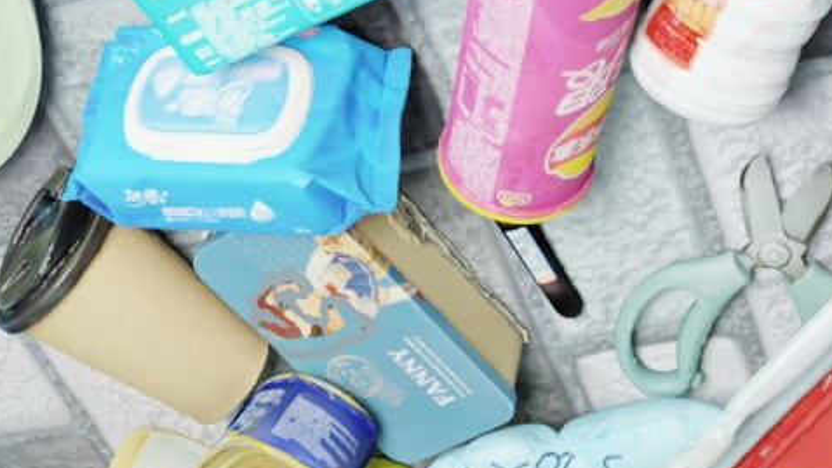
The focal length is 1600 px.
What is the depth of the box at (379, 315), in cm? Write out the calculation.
Endpoints: (232, 232), (451, 449)
Physical size ≈ 15.6 cm
Apparent size = √((451 - 232)² + (449 - 232)²) = 308 px
Depth = focal length × physical size / apparent size = 1600 × 15.6 / 308 = 81.0 cm
